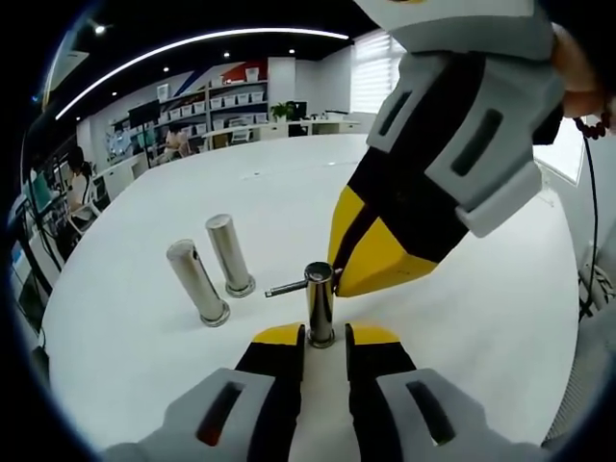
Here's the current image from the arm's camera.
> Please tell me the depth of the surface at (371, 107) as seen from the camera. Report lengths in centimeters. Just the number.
311.7
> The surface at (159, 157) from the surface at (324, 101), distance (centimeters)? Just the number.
398.5
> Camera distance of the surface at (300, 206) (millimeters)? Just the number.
278
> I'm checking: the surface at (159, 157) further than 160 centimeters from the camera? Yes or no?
yes
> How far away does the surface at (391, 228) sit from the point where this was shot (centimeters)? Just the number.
6.6
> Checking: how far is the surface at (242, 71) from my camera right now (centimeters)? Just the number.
343.4
